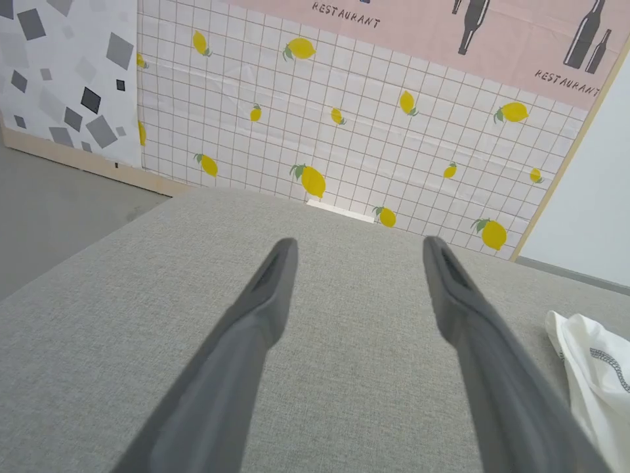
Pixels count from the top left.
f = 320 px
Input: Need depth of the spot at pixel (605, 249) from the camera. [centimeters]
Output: That's 107 cm.
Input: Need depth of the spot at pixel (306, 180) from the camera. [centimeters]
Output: That's 103 cm.
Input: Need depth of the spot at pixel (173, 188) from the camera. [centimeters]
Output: That's 116 cm.
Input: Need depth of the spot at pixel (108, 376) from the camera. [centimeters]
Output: That's 23 cm.
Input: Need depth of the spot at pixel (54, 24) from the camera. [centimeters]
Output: That's 98 cm.
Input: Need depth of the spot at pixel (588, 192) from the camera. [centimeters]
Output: That's 100 cm.
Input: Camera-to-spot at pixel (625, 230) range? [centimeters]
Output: That's 103 cm.
